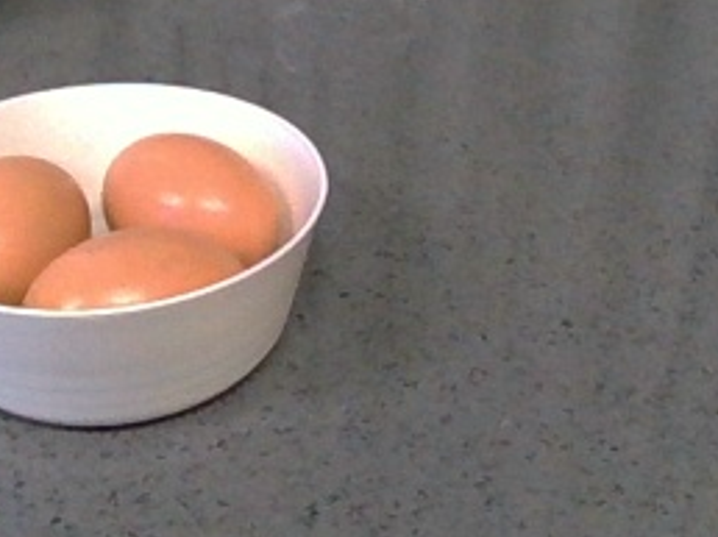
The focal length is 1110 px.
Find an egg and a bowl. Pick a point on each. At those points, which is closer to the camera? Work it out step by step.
Egg: at (171, 179), depth ~ 30.6 cm
Bowl: at (115, 365), depth ~ 25.5 cm
Compare the depths: 25.5 < 30.6
Closer: bowl
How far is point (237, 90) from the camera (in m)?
0.461
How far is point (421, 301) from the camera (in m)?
0.330
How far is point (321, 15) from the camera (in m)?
0.538
